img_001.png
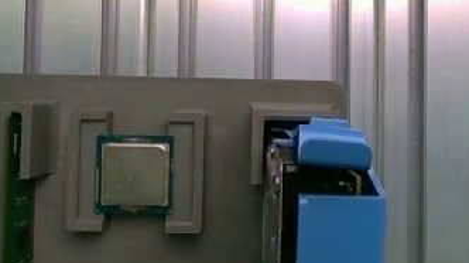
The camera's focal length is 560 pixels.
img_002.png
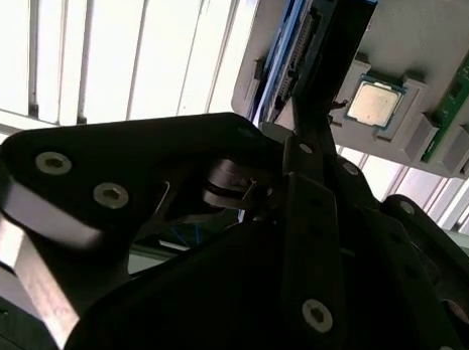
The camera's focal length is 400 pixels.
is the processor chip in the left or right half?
right
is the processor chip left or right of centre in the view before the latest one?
left
